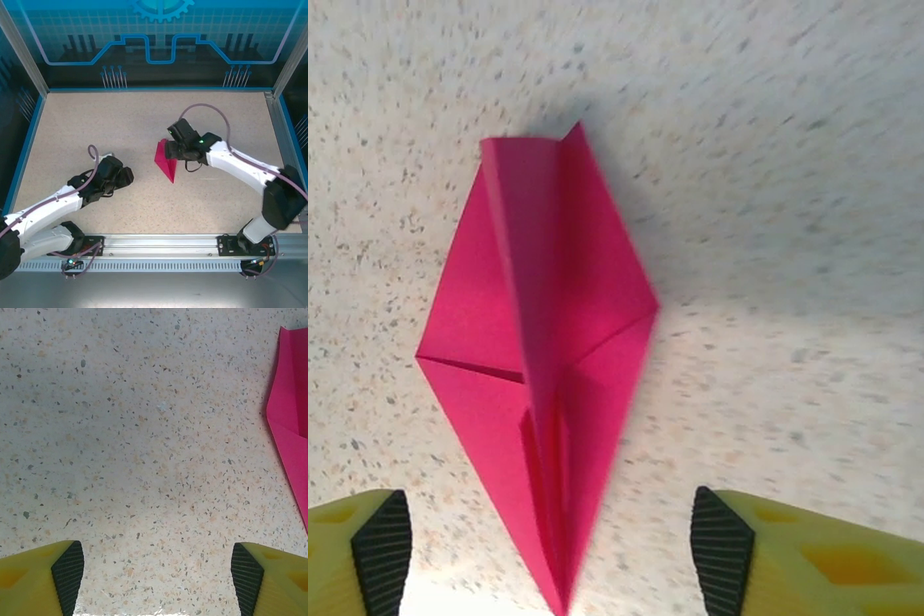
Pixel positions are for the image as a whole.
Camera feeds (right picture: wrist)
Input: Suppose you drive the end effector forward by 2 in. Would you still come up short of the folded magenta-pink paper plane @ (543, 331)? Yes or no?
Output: Yes.
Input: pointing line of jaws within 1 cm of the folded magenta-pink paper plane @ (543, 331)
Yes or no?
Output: No.
